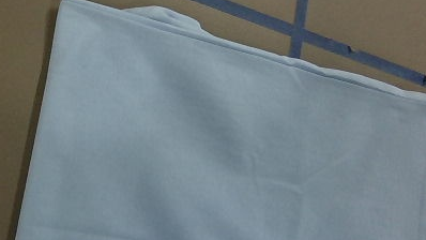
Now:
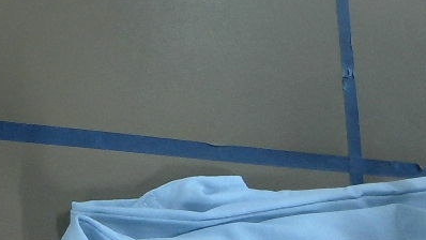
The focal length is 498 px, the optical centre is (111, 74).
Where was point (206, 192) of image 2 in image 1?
[168, 16]
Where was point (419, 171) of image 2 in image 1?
[349, 52]
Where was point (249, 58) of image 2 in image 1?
out of view
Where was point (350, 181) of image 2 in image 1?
[290, 42]
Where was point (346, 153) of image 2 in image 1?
[291, 21]
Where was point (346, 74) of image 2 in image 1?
out of view
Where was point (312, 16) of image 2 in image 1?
out of view
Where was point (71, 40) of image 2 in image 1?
out of view
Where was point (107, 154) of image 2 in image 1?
out of view
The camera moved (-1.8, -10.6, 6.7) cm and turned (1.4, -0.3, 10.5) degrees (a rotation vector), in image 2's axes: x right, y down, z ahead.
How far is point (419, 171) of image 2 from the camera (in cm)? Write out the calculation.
Same point in image 1: (349, 52)
Lens distortion: small
With the camera's turn undone = (349, 52) rotated by (-1.4, 0.3, -10.5) degrees = (345, 21)
Disparity in y = 21 - 171 = -150 px
Pixels from centre = 21 - 74 = -53 px
Depth = (focal length * move down - pixels from centre * move ahead) / disparity = (498 * (-10.6) - (-53) * 6.7) / (-150) = (-5278.8 - (-355.1)) / (-150) = -4923.7 / (-150) = 32.8 cm
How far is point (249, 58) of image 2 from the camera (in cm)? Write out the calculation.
Same point in image 1: out of view, so can't triangulate
Depth ≈ 31.4 cm
